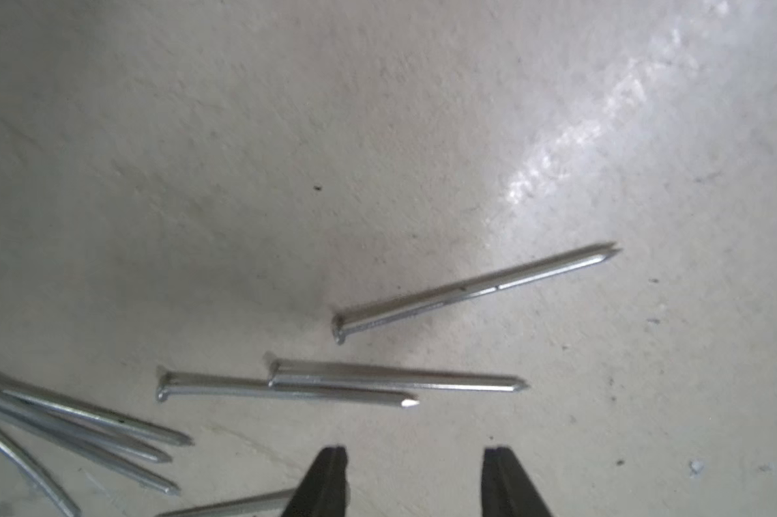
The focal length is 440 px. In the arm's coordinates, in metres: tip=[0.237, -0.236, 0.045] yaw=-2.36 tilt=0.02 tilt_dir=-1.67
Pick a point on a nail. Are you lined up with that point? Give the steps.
Nail: pixel (371, 316)
Spot straight below the gripper: (424, 361)
Gap right in the image ~ -0.014 m
Gap up in the image ~ 0.016 m
Image right, in the arm's axes = (cos(yaw), sin(yaw)) = (cos(-2.36), sin(-2.36)) = (-0.710, -0.704)
Image up, in the arm's axes = (-sin(yaw), cos(yaw)) = (0.704, -0.710)
Move = gap right * image right + gap up * image up = -0.014 * (-0.710, -0.704) + 0.016 * (0.704, -0.710) = (0.021, -0.002) m
Goal = tip + move = (0.237, -0.236) + (0.021, -0.002) = (0.258, -0.238) m
Distance to move = sqrt(0.021**2 + (-0.002)**2) = 0.021 m
Lined up (within 0.02 m)? 0.021 >= 0.02, so no
